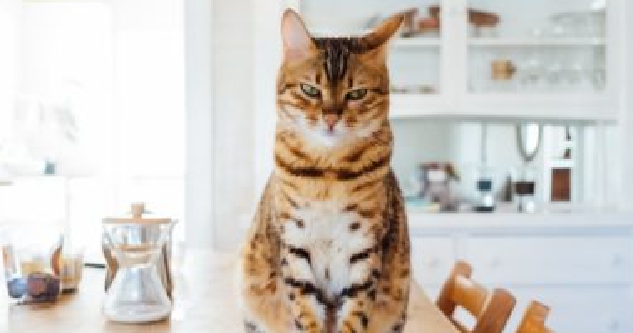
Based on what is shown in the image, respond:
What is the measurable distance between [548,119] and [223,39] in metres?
1.36

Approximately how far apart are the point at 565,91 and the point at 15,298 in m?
2.30

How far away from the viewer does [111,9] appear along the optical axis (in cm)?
680

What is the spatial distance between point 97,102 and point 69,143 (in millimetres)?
426

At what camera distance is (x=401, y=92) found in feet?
10.0

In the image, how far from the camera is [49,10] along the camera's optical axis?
6572 millimetres

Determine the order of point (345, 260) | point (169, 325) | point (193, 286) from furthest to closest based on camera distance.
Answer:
point (193, 286), point (169, 325), point (345, 260)

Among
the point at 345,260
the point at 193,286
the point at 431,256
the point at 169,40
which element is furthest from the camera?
the point at 169,40

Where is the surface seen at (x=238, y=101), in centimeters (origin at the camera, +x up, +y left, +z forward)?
(26, 31, 304)

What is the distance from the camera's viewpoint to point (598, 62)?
306 cm

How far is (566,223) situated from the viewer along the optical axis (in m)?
2.77

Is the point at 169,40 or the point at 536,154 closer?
the point at 536,154

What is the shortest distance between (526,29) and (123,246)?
2.34 meters

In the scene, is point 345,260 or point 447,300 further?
point 447,300

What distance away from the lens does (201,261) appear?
2027mm

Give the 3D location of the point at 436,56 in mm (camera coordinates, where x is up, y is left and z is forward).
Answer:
(446, -484, 3103)

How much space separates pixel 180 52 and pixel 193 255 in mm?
5051

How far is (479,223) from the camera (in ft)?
9.10

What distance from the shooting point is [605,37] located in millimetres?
3052

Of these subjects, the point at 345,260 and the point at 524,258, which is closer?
the point at 345,260

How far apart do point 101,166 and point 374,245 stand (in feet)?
20.6

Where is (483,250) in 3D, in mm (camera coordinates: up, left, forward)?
(-309, -614, 2806)

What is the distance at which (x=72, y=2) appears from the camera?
6.60 m
